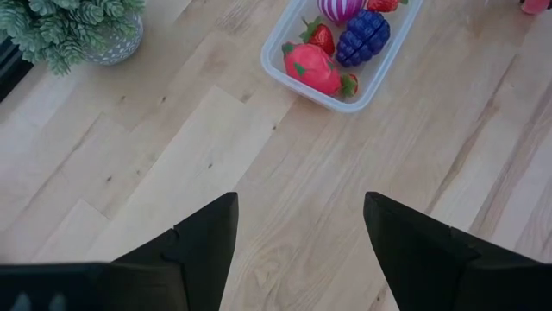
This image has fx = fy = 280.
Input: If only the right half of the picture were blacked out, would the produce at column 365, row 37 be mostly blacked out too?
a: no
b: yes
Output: b: yes
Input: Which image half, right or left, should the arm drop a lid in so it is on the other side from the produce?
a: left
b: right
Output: a: left
